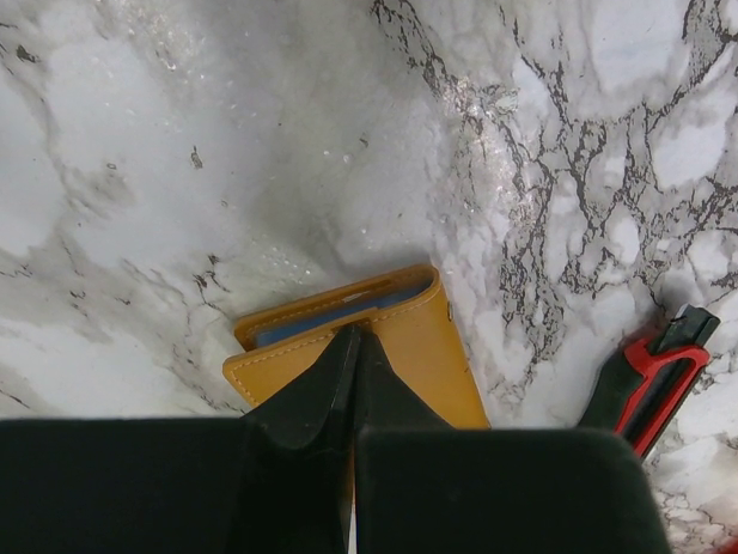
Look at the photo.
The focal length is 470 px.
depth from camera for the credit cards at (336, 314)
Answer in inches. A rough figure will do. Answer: 6 in
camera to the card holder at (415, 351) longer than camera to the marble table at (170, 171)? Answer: yes
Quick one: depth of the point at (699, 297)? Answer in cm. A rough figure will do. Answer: 17 cm
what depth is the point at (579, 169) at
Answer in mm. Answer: 136 mm
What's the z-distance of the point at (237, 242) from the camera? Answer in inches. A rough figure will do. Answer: 6 in
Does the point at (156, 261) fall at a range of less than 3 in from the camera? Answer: no
